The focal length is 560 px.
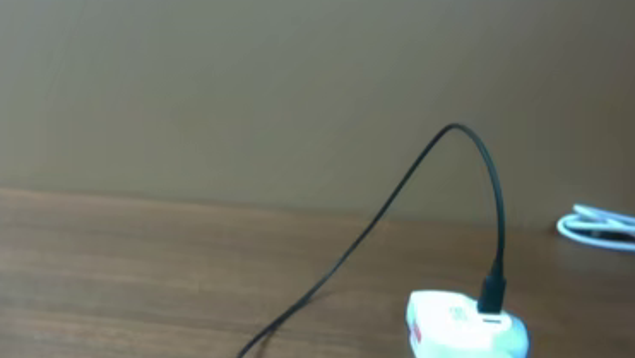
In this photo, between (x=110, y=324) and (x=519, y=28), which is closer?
(x=110, y=324)

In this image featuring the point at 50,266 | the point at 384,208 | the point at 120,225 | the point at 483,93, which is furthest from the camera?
the point at 384,208

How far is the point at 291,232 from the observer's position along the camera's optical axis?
582 millimetres

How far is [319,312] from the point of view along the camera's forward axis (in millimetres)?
451

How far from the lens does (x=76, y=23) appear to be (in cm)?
55.0

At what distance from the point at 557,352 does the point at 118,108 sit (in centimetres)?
47.1

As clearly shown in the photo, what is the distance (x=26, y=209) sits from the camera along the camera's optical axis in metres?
0.564

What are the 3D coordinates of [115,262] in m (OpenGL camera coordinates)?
(-0.184, -0.076, -0.485)

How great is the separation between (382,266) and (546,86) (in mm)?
250

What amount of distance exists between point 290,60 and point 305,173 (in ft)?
0.413

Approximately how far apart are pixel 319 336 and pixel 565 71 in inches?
14.64

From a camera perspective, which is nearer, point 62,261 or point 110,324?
point 110,324

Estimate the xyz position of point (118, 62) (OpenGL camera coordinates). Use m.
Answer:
(-0.209, 0.123, -0.567)

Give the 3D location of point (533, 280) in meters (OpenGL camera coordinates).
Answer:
(0.198, -0.094, -0.538)

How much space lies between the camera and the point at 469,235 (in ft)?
2.026

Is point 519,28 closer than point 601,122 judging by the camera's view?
Yes

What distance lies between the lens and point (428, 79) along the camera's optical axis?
586 mm

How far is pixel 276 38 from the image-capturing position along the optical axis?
0.565m

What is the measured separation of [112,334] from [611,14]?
0.538 m

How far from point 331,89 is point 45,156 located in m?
0.332

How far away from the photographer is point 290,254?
0.538 meters

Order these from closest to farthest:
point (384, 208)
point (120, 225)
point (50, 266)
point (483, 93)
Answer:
point (50, 266)
point (120, 225)
point (483, 93)
point (384, 208)

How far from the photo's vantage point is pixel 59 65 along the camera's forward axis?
22.27 inches
